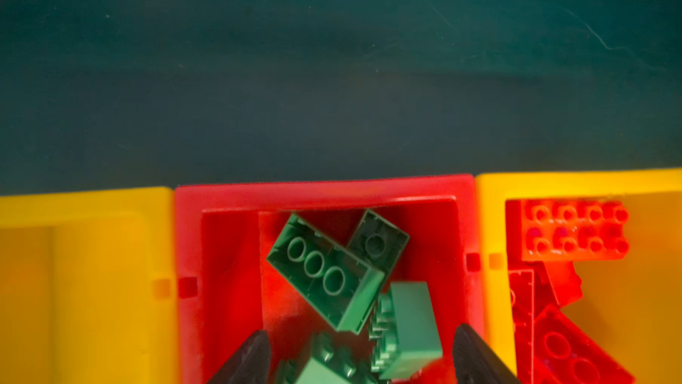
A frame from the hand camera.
[request] Relative to the claw's center line in the wrist camera, how far up or down is the red bin at (324, 189)?
Options: down 38 mm | up 38 mm
[reply] up 38 mm
[request] Quick one: is the yellow bin at (595, 184) leftward of the tool tip?
Options: Yes | No
[reply] No
[request] which way to nudge the arm for the red bin at (324, 189), left or right
Options: left | right
[reply] left
[request] How far forward until the jaws are level with the yellow bin at (595, 184)?
Options: 22 mm | 41 mm
[reply] 41 mm
[request] what depth is the red bin at (324, 189) at
Options: 195 mm | 102 mm
[reply] 102 mm
